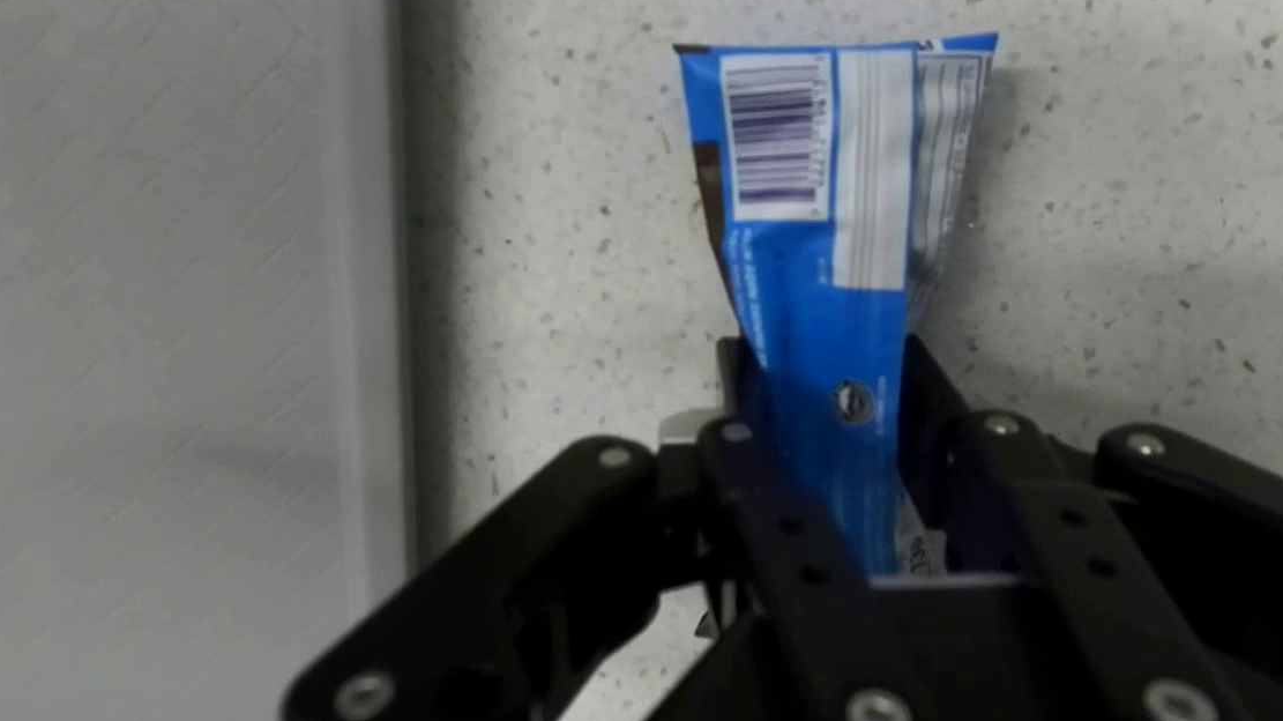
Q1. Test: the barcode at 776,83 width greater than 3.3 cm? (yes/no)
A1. no

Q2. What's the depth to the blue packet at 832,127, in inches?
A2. 5.4 in, roughly.

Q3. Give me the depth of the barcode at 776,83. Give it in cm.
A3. Its depth is about 13.9 cm.

